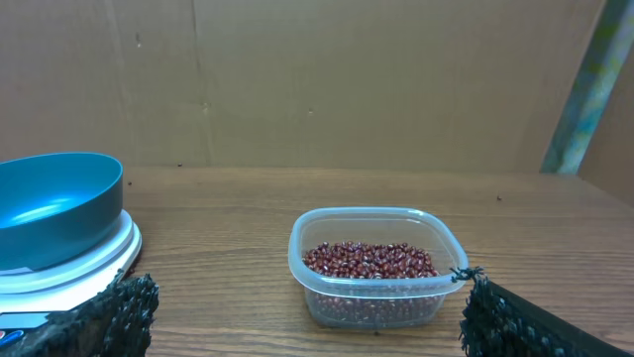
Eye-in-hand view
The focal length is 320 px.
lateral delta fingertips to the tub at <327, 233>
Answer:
1.3 cm to the right
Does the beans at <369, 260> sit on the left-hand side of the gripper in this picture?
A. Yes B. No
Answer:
B. No
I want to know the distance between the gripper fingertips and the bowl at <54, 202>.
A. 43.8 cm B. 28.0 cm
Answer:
A. 43.8 cm
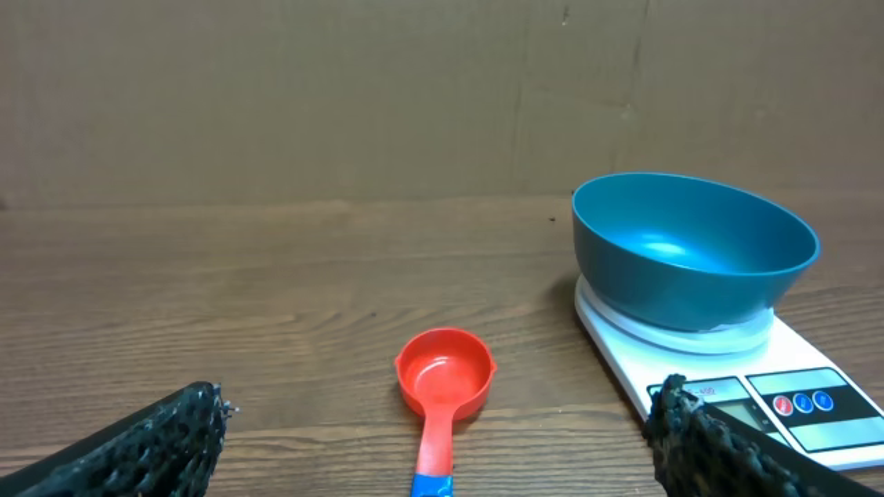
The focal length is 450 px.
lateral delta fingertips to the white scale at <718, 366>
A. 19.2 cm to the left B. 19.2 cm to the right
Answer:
B. 19.2 cm to the right
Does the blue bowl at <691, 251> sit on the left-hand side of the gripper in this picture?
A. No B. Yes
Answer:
A. No
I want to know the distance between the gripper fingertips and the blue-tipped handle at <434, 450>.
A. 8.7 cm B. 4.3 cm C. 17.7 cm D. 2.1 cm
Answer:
C. 17.7 cm
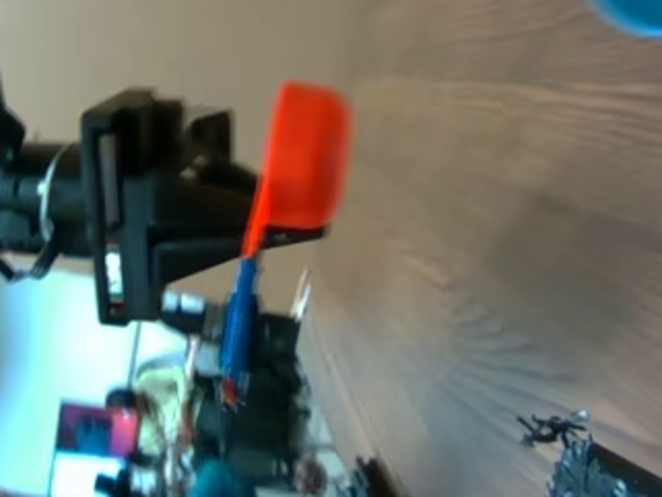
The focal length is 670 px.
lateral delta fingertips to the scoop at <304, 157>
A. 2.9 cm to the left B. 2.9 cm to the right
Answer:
B. 2.9 cm to the right
